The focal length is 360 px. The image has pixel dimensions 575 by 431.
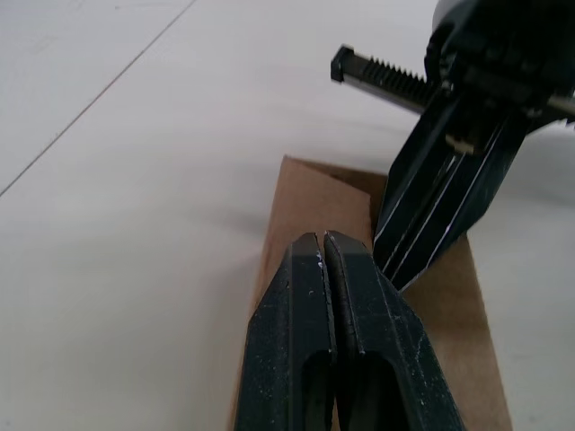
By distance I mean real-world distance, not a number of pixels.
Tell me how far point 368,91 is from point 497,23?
60 mm

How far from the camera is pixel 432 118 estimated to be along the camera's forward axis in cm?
11.5

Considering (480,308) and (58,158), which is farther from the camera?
(58,158)

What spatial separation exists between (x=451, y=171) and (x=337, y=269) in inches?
2.32

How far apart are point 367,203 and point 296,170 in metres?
0.028

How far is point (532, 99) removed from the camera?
0.103 meters

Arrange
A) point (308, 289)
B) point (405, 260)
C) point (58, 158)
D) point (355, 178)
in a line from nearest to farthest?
1. point (308, 289)
2. point (405, 260)
3. point (355, 178)
4. point (58, 158)

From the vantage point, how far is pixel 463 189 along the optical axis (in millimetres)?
106

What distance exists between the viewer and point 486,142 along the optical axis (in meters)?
0.109

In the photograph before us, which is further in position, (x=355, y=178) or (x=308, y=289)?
(x=355, y=178)

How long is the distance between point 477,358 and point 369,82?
0.111 metres

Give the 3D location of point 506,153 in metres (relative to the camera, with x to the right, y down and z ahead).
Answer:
(0.068, -0.019, 0.109)

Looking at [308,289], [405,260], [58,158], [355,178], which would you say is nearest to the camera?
[308,289]

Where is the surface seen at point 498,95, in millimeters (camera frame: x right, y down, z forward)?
(64, -36, 107)

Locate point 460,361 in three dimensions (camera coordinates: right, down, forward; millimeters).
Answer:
(47, 40, 96)

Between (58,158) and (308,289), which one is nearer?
(308,289)

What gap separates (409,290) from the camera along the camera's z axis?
11.4 cm

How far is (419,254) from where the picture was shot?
0.102 m

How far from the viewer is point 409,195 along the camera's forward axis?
0.355ft

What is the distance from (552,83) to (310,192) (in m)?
0.076

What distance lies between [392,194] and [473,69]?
4.4 cm

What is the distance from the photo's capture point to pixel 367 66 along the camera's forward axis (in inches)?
5.97

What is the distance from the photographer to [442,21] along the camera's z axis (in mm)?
116
